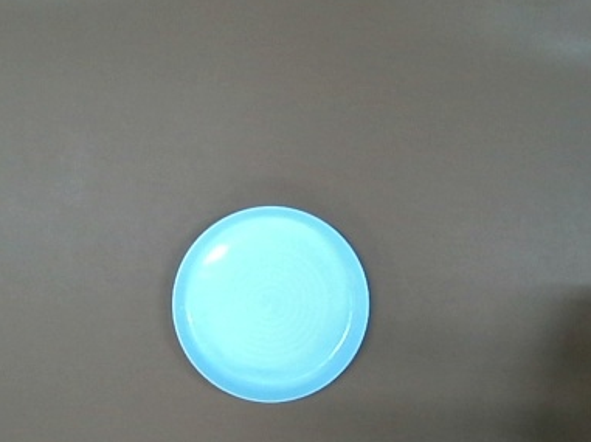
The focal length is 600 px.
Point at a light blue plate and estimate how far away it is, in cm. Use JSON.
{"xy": [272, 303], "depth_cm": 58.1}
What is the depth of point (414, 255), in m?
0.584
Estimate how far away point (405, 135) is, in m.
0.582
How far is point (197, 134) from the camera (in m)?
0.586
